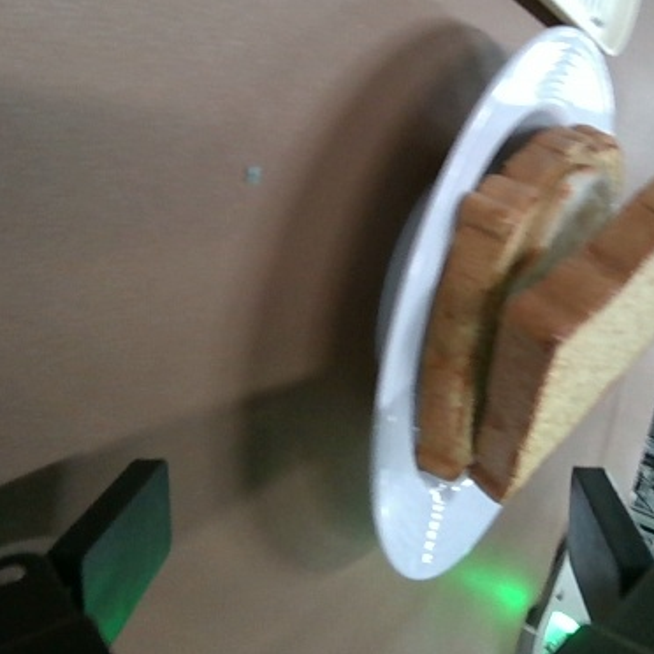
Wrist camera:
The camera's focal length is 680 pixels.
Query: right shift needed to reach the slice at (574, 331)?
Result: Yes.
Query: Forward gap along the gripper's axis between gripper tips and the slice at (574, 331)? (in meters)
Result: About 0.037 m.
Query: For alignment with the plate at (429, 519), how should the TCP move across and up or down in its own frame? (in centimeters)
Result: 1.6 cm to the right, then 4.5 cm down.
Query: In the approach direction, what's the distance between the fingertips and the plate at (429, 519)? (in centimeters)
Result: About 8.1 cm.
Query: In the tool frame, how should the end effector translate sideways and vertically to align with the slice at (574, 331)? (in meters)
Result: 0.057 m to the right, then 0.035 m up.
